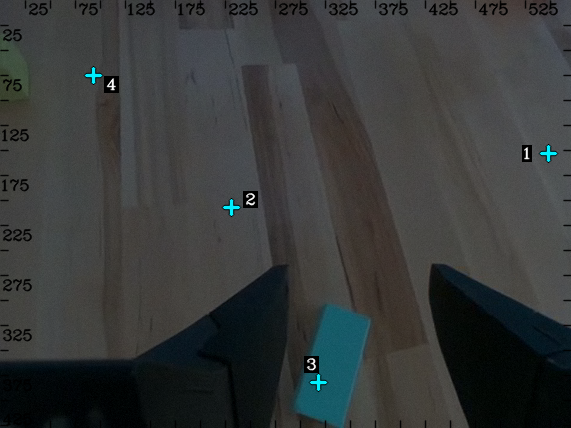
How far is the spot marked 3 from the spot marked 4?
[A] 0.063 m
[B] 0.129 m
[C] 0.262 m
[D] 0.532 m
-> [C] 0.262 m
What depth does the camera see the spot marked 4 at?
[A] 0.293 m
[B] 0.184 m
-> [A] 0.293 m
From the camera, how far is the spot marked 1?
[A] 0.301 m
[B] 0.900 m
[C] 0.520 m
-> [A] 0.301 m
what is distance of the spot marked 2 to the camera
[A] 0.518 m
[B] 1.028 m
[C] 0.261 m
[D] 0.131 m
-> [C] 0.261 m
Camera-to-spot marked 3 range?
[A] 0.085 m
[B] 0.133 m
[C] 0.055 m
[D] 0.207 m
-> [D] 0.207 m
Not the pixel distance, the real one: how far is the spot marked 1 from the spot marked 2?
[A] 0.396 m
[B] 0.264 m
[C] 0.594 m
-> [B] 0.264 m
